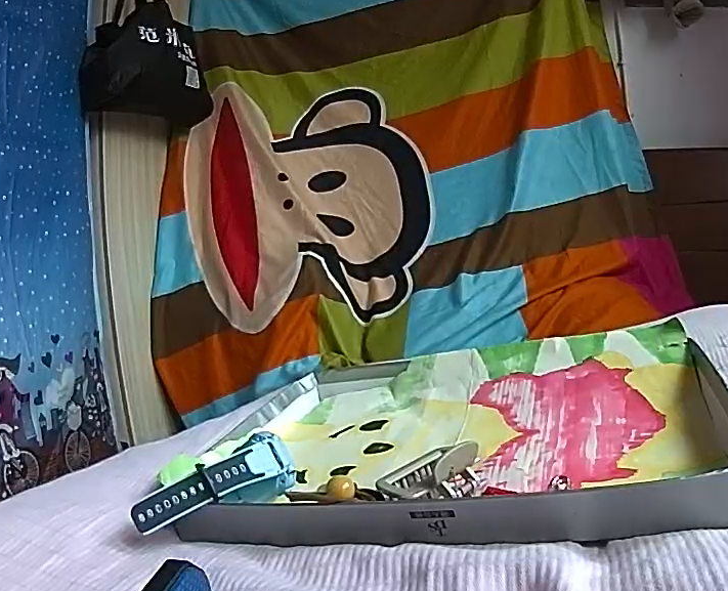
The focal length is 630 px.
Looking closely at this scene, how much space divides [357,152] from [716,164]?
0.999m

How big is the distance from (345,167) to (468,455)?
145.8 cm

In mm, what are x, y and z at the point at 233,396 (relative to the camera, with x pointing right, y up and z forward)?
(-316, -235, 1478)

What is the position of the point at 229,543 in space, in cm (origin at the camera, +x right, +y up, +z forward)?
(-8.3, -14.3, 34.6)

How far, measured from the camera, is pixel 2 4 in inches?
41.59

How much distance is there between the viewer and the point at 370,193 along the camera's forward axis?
168.7 centimetres

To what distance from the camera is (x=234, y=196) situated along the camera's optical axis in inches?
63.85

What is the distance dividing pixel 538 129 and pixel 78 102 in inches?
44.92

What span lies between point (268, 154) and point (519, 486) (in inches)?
57.03

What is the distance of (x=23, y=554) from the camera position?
0.992ft

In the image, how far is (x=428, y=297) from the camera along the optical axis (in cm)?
148.7

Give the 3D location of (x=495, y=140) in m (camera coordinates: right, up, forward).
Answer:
(0.338, 0.420, 1.627)

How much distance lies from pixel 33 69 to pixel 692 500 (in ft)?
4.534

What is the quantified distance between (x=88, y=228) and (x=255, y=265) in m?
0.425

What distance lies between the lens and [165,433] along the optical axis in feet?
5.132

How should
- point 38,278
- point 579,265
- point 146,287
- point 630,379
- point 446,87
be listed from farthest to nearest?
point 446,87
point 146,287
point 579,265
point 38,278
point 630,379

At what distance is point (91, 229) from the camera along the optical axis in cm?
137.9

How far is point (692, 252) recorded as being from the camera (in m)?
1.544

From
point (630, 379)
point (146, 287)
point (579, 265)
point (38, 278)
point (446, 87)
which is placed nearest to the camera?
point (630, 379)

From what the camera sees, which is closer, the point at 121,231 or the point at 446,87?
the point at 121,231

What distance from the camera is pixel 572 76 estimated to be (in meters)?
1.584

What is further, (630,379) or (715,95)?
(715,95)

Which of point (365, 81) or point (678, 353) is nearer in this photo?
point (678, 353)
